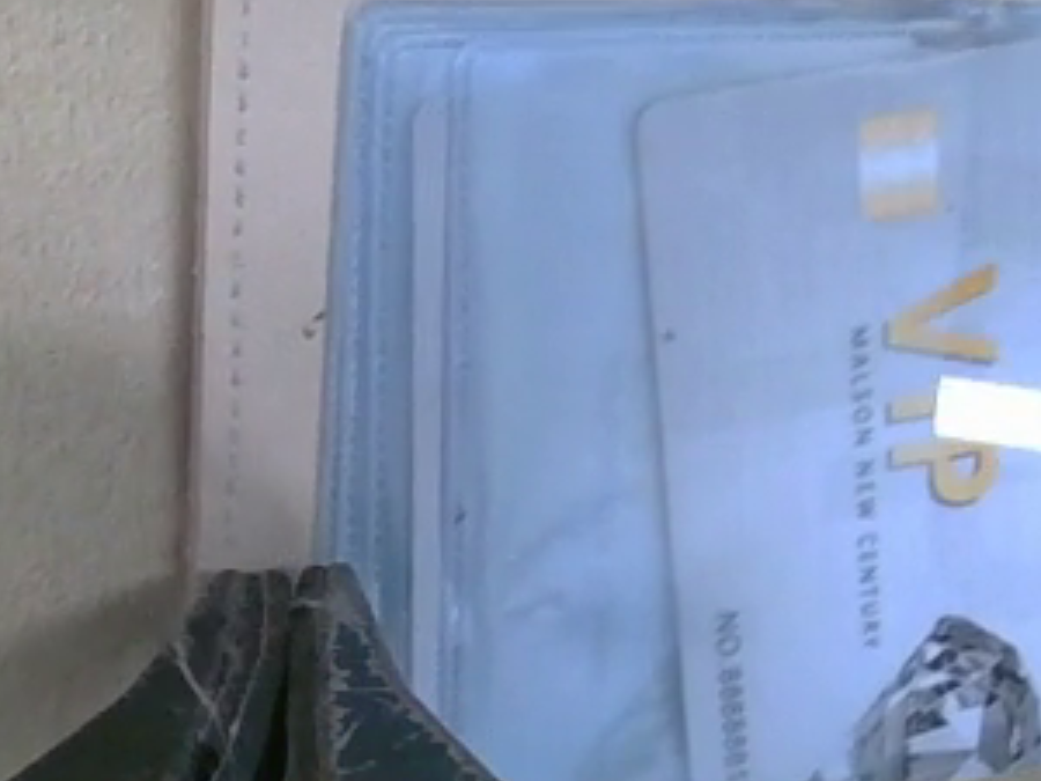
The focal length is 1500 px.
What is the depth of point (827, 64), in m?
0.159
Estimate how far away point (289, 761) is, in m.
0.094
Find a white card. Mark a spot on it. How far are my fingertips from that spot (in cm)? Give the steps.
Where the fingertips would meet: at (291, 600), depth: about 14.8 cm
White card: at (903, 203), depth: about 16.4 cm
Forward = object depth - fingertip depth = 16.4 - 14.8 = 1.6 cm
Right of the fingertips: about 6.7 cm
Down from the fingertips: about -4.1 cm
Total distance = sqrt(forward^2 + right^2 + down^2) = sqrt(1.6^2 + 6.7^2 + (-4.1)^2) = 8.0 cm
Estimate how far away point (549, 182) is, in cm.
15.1
